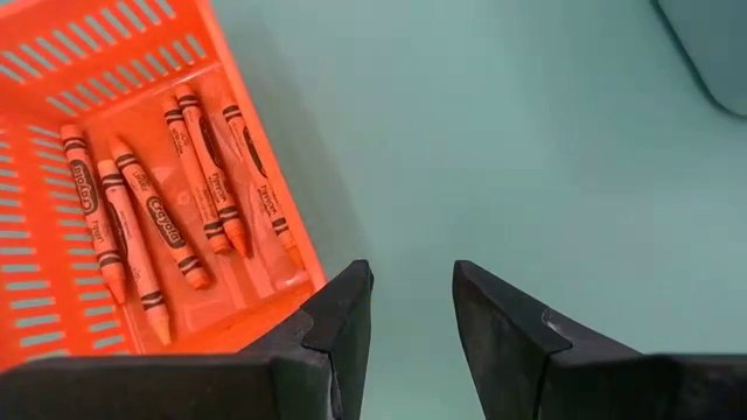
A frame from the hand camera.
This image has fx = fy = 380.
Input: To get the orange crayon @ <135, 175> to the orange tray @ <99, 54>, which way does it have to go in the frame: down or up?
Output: up
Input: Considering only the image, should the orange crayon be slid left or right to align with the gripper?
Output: right
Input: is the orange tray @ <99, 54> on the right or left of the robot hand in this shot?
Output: left
